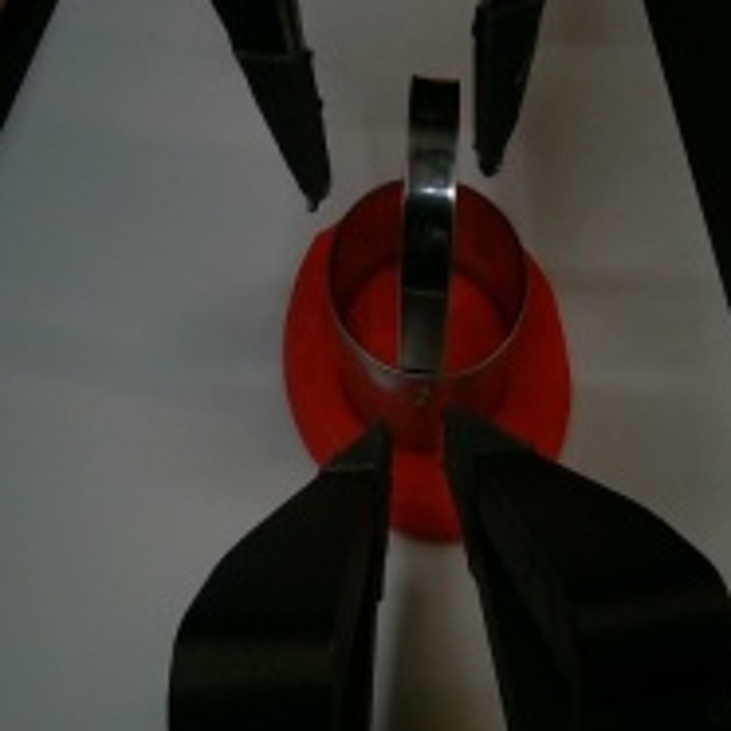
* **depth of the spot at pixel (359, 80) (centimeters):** 25.3
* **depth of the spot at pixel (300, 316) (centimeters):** 18.9
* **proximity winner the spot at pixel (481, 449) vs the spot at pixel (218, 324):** spot at pixel (481, 449)
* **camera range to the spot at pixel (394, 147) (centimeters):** 23.5
